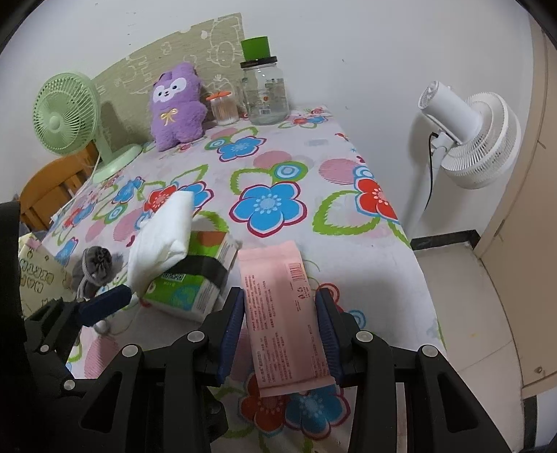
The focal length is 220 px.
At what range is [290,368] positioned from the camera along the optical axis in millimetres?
92

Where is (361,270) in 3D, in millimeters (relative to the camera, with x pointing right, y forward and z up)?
(65, 163, -34)

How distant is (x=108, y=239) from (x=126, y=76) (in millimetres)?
509

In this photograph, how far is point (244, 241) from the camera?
203 millimetres

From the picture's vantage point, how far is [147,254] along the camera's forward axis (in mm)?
147

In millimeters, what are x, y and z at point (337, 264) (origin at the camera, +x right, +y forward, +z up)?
(47, 171, -30)

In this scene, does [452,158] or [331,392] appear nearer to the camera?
[331,392]

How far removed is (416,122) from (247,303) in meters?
0.71

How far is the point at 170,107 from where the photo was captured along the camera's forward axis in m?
0.40

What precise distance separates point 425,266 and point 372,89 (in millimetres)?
863

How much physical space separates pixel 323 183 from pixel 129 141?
64.8 centimetres

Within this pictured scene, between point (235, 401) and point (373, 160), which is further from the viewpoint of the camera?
point (373, 160)

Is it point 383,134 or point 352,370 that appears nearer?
point 352,370

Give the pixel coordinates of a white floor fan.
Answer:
[469, 134]

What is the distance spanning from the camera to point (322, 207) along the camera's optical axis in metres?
0.22

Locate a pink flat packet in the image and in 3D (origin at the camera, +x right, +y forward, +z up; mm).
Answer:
(281,309), at (2, 112, -43)

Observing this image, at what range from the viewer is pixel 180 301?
0.453 feet

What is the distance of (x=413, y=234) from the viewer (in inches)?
34.80

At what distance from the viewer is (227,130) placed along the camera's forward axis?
445mm
